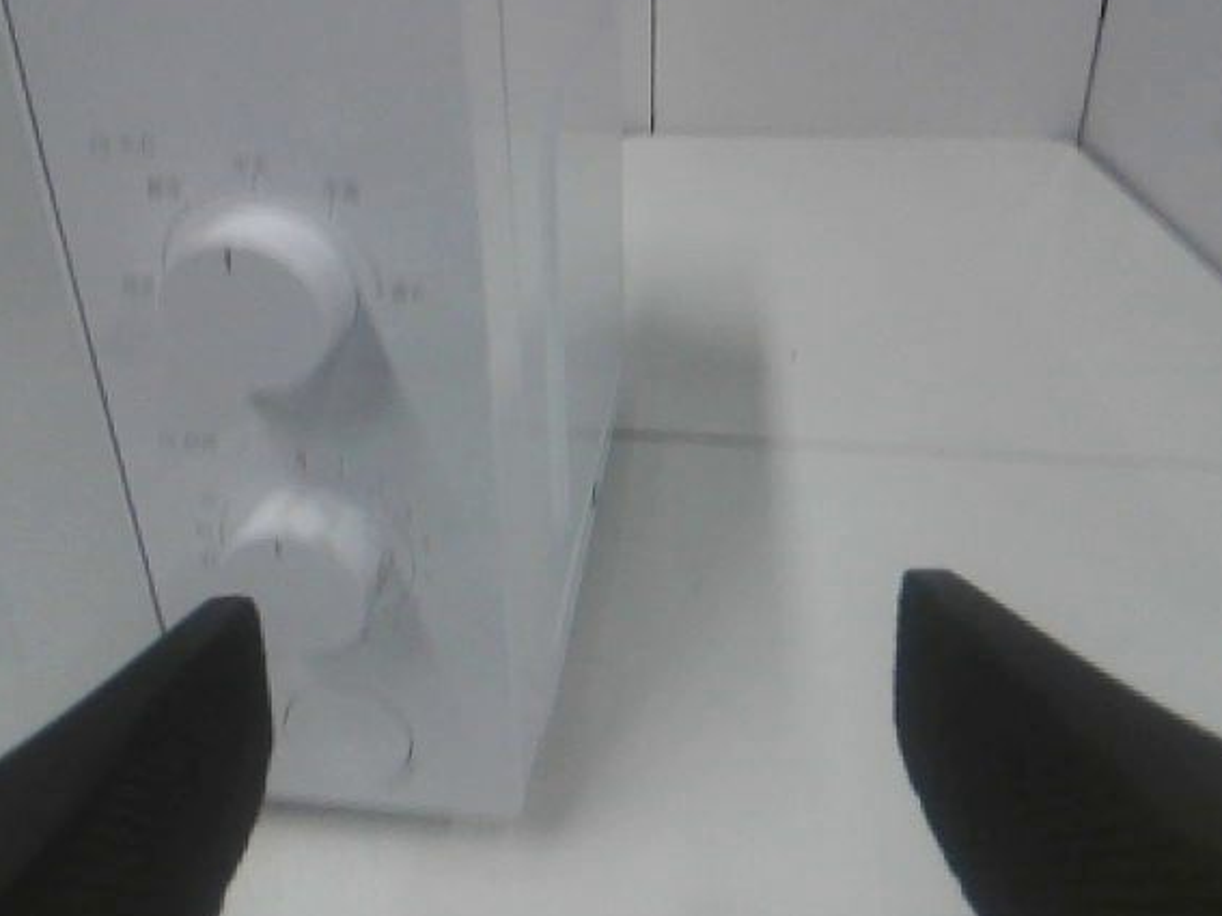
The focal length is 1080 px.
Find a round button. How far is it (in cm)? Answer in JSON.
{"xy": [259, 296], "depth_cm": 21.4}
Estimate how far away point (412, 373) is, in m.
0.23
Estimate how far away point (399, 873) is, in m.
0.30
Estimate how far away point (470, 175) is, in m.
0.21
